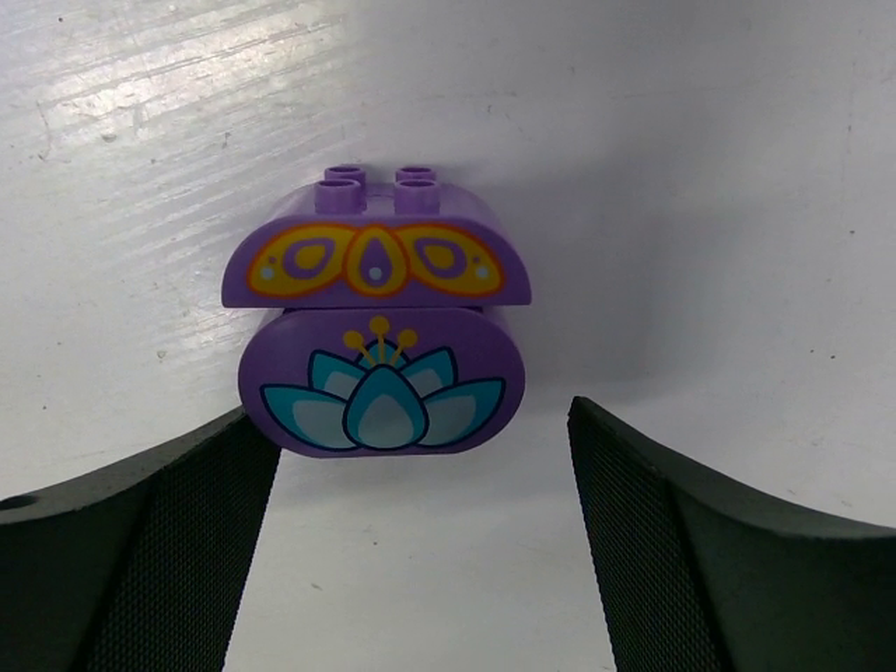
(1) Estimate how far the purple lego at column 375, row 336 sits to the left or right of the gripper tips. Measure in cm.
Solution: left 0.8 cm
